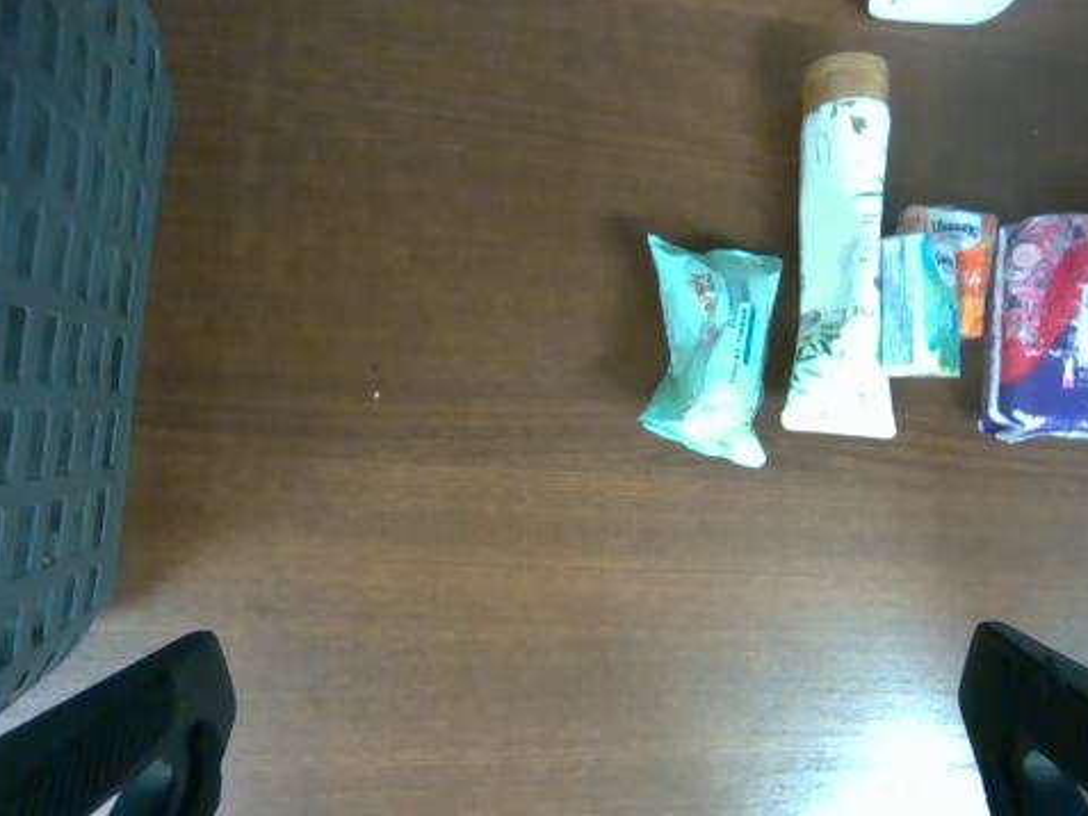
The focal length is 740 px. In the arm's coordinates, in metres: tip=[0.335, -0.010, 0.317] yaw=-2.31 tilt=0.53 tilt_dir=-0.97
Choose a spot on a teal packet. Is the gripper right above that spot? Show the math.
Teal packet: pixel (719, 283)
Where the gripper would land: (523, 499)
Error right in the image ~ 0.099 m
Error up in the image ~ 0.115 m
Image right, in the arm's axes = (cos(yaw), sin(yaw)) = (cos(-2.31), sin(-2.31)) = (-0.674, -0.739)
Image up, in the arm's axes = (-sin(yaw), cos(yaw)) = (0.739, -0.674)
Move = error right * image right + error up * image up = 0.099 * (-0.674, -0.739) + 0.115 * (0.739, -0.674) = (0.018, -0.151) m
Target = tip + move = (0.335, -0.010) + (0.018, -0.151) = (0.353, -0.161) m
Length of the move = sqrt(0.018**2 + (-0.151)**2) = 0.152 m
Lined up (within 0.02 m)? 0.152 >= 0.02, so no
